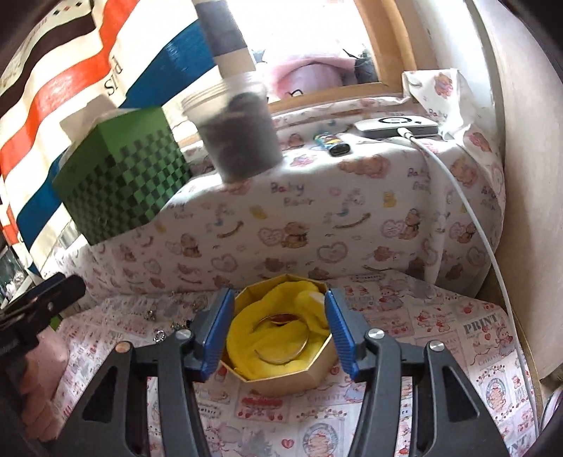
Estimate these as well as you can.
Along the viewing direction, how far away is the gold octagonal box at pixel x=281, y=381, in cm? 13.9
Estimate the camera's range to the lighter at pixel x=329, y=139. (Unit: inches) 8.5
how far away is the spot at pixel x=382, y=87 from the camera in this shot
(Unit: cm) 24.9
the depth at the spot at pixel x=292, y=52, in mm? 265
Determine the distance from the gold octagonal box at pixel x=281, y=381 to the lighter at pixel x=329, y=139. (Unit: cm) 23.6
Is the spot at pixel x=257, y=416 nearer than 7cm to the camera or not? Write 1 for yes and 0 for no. 0
